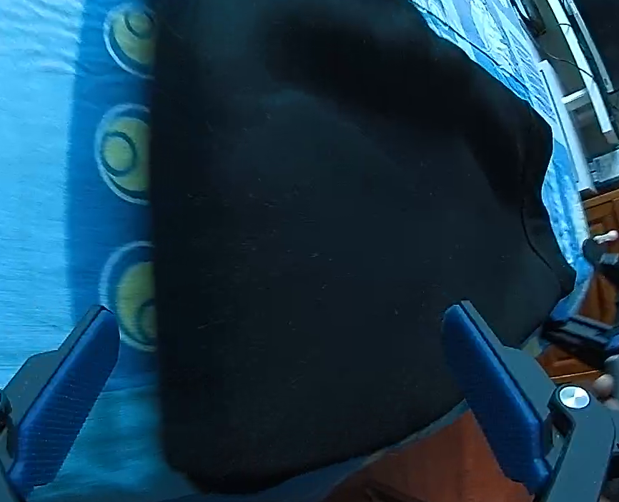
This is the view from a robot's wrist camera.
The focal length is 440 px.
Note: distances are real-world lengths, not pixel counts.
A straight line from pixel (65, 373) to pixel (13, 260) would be 4.6 centimetres long.
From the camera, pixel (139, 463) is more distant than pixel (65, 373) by 4.1 centimetres.
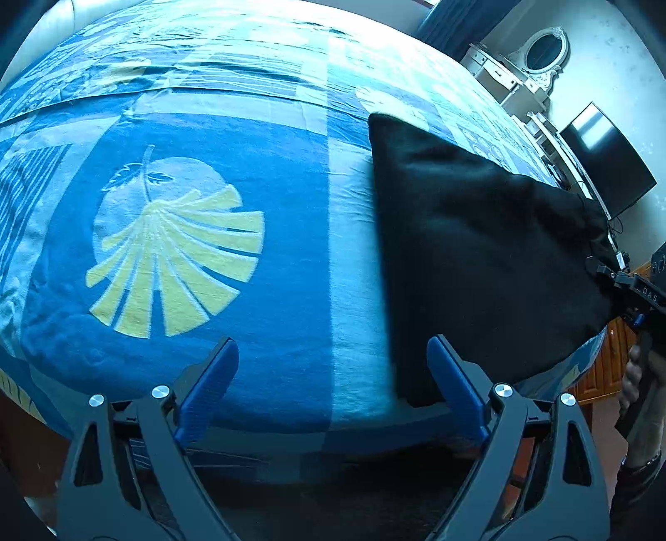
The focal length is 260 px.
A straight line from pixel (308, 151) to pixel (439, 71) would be 80.4 centimetres long.
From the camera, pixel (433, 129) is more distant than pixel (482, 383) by 25.8 centimetres.
